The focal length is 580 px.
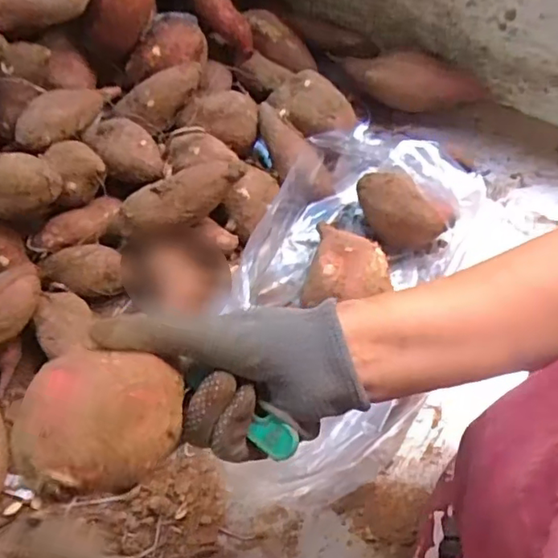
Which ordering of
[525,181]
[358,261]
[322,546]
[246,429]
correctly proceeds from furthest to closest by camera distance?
1. [525,181]
2. [358,261]
3. [322,546]
4. [246,429]

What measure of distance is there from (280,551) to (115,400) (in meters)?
0.254

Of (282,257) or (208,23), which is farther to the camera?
(208,23)

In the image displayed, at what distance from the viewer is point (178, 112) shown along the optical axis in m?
0.615

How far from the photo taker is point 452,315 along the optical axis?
30.2cm

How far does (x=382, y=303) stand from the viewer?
30.6 cm

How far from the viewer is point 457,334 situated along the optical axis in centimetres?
29.9

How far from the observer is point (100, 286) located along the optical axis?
1.825ft

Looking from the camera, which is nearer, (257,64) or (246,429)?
(246,429)

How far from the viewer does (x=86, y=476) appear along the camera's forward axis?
255 millimetres

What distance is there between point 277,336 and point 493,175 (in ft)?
1.352

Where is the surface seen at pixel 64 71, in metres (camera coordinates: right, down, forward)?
(-0.225, -0.217, 0.624)

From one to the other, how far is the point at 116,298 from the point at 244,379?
30.3 cm

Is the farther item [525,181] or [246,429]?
[525,181]

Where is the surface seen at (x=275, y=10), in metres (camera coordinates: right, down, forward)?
(-0.004, -0.337, 0.734)

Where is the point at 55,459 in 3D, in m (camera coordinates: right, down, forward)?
(-0.095, 0.077, 0.251)

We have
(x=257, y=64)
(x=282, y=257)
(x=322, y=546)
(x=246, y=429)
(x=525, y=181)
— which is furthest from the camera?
(x=257, y=64)

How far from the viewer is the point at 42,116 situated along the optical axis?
21.59 inches

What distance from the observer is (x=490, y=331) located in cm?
29.9

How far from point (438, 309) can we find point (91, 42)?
0.497m

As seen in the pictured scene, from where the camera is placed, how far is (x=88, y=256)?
54.0 centimetres

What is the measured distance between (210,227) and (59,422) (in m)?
0.332
